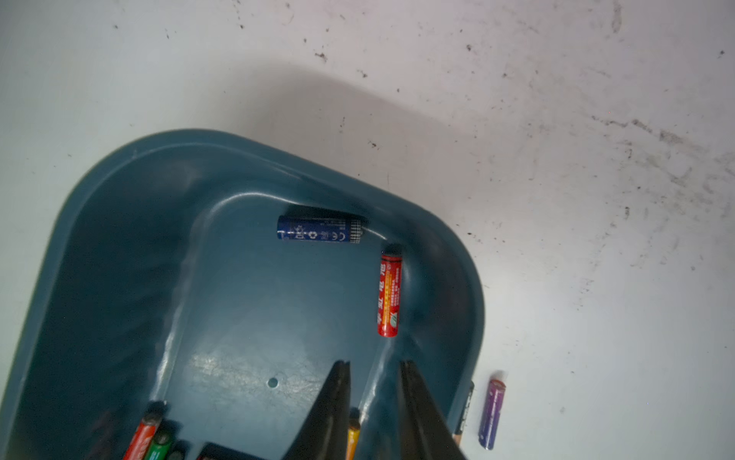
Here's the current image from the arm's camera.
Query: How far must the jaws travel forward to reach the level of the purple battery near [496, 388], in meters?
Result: approximately 0.054 meters
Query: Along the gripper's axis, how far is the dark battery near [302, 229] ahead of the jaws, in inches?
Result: approximately 2.8 inches
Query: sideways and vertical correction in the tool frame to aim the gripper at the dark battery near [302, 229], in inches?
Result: left: 1.6 inches; up: 0.8 inches
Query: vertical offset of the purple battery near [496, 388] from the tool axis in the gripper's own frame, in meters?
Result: down: 0.088 meters
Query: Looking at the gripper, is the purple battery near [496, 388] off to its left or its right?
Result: right
